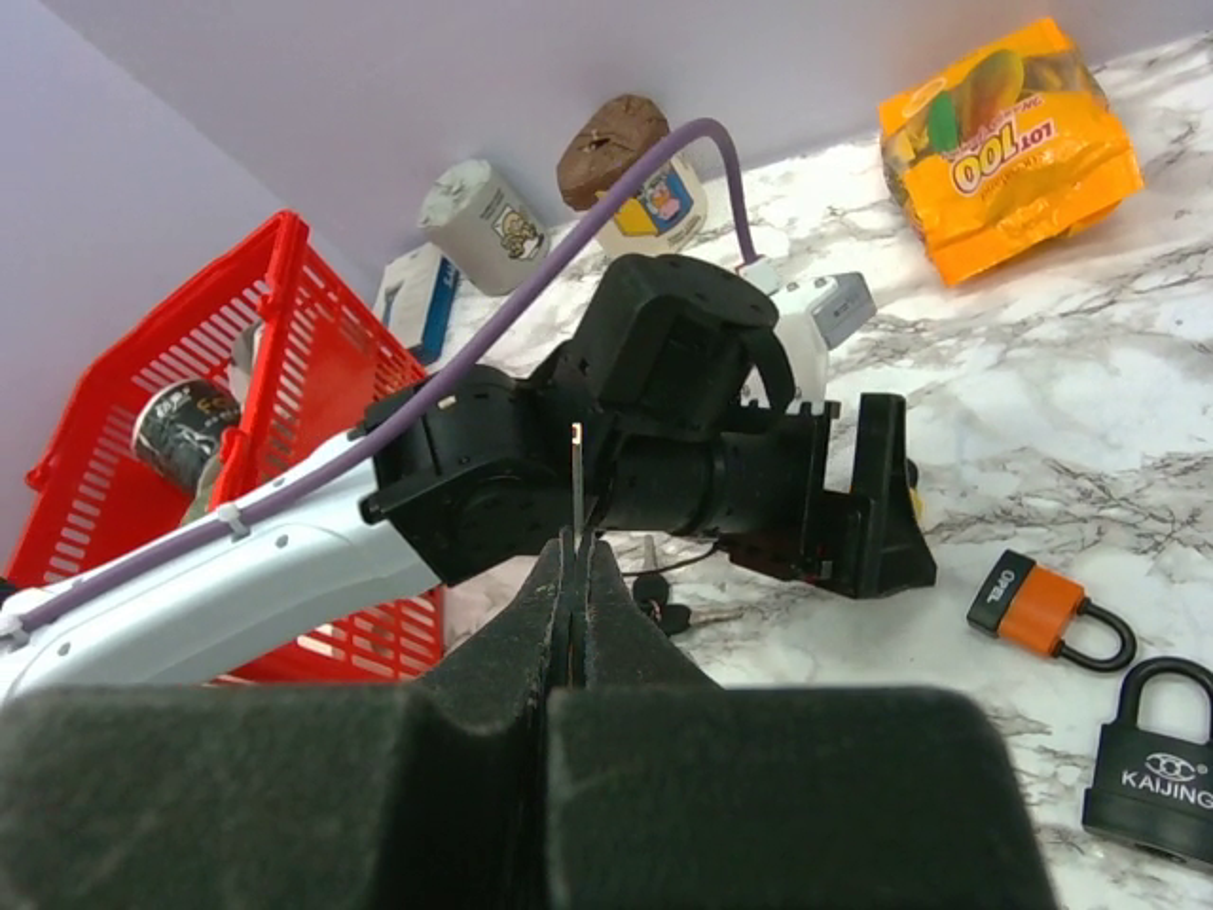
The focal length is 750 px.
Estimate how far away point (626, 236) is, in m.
0.711
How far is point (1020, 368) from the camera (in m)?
0.474
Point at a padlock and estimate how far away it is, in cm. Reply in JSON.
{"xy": [1147, 800], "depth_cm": 31.6}
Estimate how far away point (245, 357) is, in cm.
67.4
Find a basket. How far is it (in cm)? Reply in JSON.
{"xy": [326, 359], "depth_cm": 63.0}
